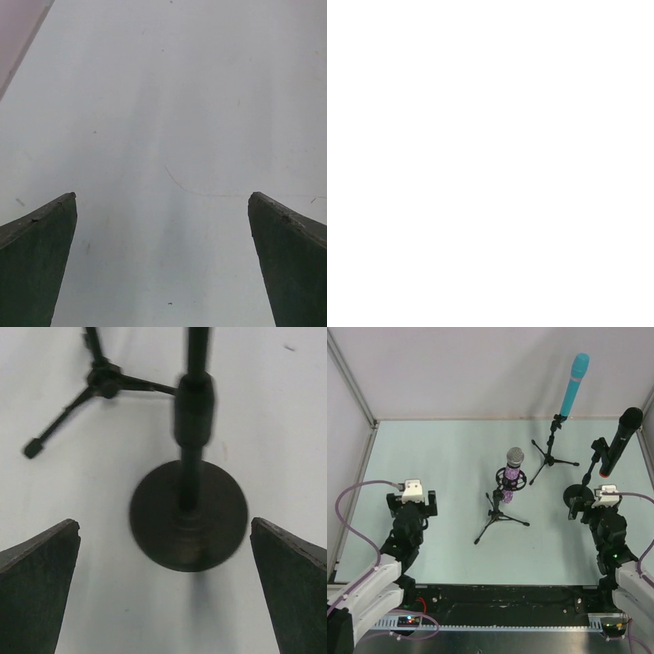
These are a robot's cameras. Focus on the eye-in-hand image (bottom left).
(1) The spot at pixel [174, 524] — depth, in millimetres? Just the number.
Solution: 255
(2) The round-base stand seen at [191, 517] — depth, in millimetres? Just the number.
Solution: 255
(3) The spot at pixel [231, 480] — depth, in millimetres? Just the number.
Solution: 276
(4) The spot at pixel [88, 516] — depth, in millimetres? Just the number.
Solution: 278
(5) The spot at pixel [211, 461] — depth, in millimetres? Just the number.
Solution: 305
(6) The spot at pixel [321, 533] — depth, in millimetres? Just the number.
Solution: 261
